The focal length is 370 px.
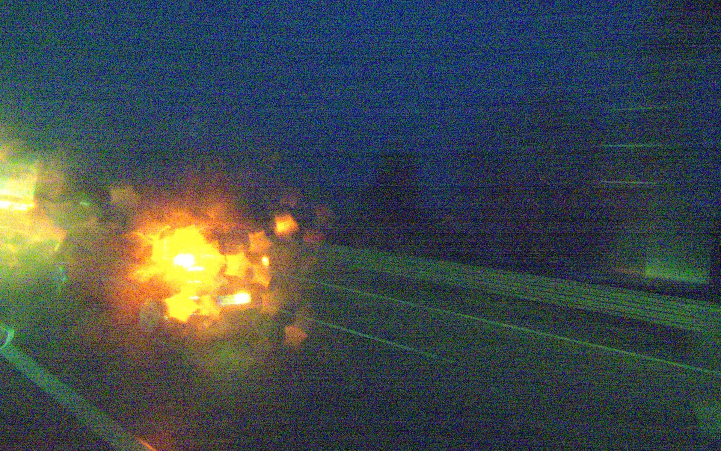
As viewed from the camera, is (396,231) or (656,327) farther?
(396,231)

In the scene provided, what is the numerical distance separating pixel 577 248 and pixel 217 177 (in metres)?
29.9

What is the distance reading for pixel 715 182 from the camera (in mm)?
18027

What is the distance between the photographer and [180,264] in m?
4.10

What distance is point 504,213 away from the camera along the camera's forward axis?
67.8 feet

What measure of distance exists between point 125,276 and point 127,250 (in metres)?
0.32

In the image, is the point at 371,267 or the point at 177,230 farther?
the point at 371,267

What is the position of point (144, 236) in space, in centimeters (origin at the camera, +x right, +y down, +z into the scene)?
(-275, 1, 468)

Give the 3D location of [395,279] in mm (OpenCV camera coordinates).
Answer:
(1228, 1570, 13678)

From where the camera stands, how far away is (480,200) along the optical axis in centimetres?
2279

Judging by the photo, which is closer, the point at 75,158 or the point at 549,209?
the point at 75,158

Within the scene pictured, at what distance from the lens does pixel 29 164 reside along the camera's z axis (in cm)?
2134

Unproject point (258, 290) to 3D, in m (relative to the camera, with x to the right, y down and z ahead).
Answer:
(-1.04, 0.53, 3.70)

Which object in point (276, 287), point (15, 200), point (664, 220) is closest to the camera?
point (276, 287)

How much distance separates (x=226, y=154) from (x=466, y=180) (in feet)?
68.6

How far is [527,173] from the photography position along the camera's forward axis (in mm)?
22791

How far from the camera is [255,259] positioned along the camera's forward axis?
3731 mm

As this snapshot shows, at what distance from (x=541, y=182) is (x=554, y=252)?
237 inches

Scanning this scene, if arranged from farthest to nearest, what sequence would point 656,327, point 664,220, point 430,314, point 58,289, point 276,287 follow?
point 664,220 → point 656,327 → point 430,314 → point 58,289 → point 276,287

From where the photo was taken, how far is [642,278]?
11.3 metres

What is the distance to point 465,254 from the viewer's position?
12384 mm

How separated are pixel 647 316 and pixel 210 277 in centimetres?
1091

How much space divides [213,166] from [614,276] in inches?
1190
